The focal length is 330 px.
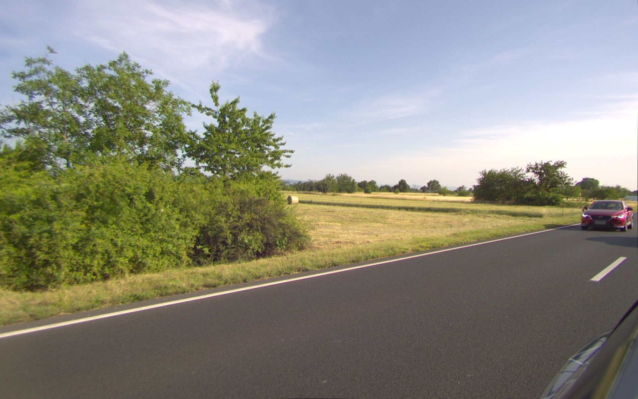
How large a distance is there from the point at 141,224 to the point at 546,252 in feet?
34.4

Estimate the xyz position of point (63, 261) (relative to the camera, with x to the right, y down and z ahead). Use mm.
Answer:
(-4512, 1131, 5923)

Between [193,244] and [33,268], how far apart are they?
10.4ft

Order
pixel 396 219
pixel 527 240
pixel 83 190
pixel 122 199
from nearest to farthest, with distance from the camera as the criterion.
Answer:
pixel 83 190, pixel 122 199, pixel 527 240, pixel 396 219

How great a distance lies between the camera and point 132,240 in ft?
22.3

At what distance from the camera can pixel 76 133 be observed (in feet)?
58.1

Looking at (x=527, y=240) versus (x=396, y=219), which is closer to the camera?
(x=527, y=240)

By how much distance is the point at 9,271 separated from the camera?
5.78m

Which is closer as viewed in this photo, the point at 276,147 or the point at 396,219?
the point at 276,147

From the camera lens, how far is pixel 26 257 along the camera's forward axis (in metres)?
6.04

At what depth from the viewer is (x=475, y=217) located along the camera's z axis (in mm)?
31298

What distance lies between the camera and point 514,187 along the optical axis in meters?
65.7

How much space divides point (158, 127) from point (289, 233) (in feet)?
35.3

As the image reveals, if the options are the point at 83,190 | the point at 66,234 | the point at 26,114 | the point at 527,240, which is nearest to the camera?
the point at 66,234

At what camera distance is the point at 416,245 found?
1010cm

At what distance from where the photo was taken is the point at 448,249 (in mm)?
9708

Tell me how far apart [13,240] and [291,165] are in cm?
1351

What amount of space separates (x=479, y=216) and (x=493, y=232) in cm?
2062

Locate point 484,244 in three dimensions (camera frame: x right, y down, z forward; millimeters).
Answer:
(5496, 1514, 10661)

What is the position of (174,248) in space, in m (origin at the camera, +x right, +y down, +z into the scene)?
(-3.07, 1.12, 7.25)

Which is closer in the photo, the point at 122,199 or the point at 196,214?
the point at 122,199

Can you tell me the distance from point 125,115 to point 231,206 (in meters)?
10.6

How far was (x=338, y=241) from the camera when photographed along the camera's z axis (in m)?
14.2
